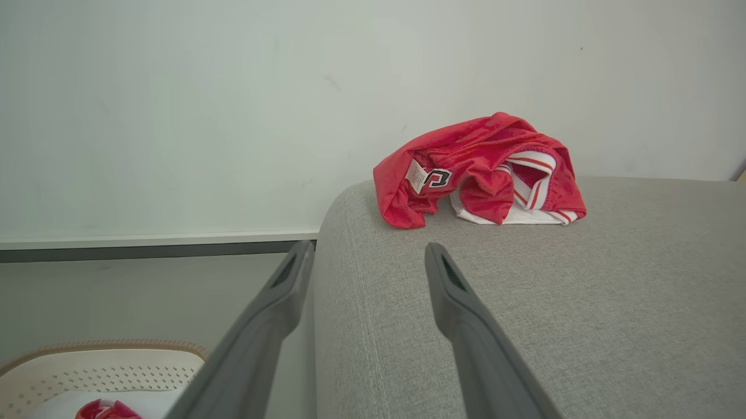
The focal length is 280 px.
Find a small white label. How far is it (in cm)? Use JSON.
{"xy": [415, 176], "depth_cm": 30.0}
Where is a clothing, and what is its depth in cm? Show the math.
Position in the image: (485, 157)
Edges: (373, 172), (571, 167)
Size in the image = sqrt((571 - 373)**2 + (172 - 167)**2) = 198 px
Real size ~ 21.5 cm
Depth = focal length * real size / size in the image = 280 * 21.5 / 198 = 30.4 cm
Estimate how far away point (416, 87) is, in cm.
59.0
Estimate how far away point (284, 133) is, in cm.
60.1
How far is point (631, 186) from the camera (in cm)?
38.7
